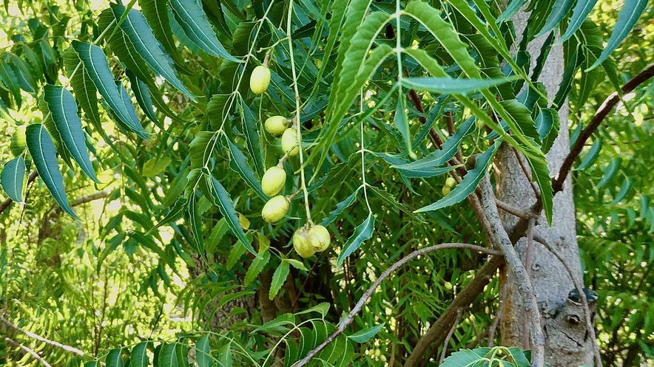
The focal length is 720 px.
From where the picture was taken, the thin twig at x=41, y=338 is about 89.1 cm away.
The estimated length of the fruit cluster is 11.1 cm.
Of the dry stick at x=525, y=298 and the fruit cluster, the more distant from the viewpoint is the dry stick.
